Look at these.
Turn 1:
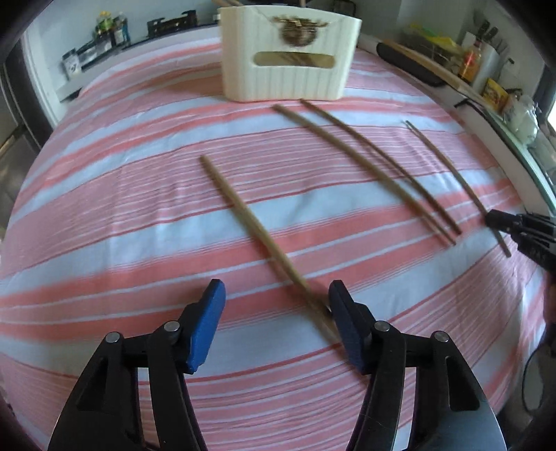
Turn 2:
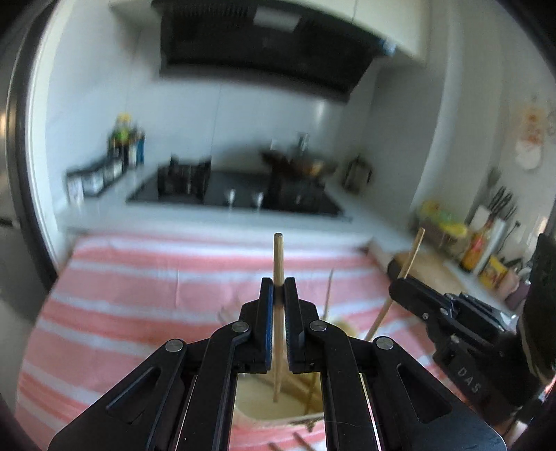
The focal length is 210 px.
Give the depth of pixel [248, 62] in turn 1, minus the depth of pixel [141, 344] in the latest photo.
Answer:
-3.5 inches
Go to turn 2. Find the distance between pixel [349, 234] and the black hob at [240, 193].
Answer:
15.3 inches
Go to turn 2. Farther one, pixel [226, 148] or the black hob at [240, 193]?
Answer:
pixel [226, 148]
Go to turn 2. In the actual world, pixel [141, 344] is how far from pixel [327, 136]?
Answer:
44.8 inches
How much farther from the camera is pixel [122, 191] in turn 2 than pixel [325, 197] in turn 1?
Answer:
16.9 inches
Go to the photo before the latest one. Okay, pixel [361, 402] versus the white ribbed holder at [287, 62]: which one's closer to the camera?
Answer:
pixel [361, 402]
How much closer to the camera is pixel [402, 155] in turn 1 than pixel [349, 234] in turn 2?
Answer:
17.5 inches
